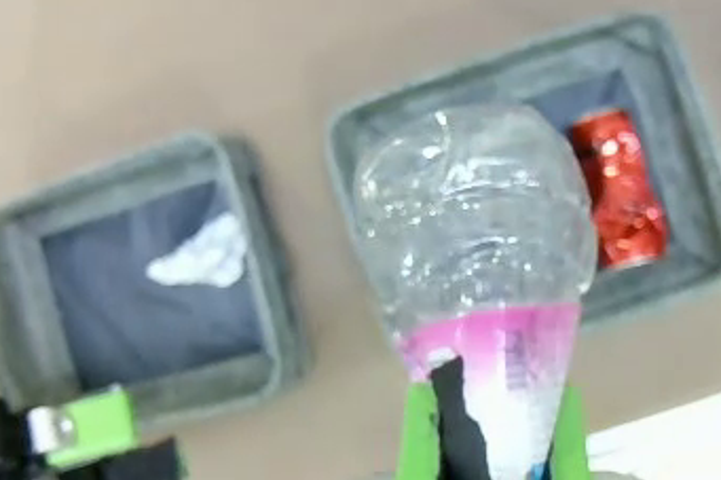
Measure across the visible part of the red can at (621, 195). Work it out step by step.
True size ≈ 11.9 cm
Opposite edges: (603, 113), (637, 262)
Apparent size = sqrt((637 - 603)^2 + (262 - 113)^2) = 153 px
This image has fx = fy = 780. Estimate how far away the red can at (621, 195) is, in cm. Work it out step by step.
Distance from the camera = focal length * true size / apparent size = 780 * 11.9 / 153 = 60.7 cm
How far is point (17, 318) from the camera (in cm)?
68.4
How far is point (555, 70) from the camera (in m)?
0.636
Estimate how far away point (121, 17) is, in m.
0.690
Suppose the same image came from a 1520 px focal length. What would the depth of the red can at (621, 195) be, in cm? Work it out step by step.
Distance from the camera = focal length * true size / apparent size = 1520 * 11.9 / 153 = 118.2 cm
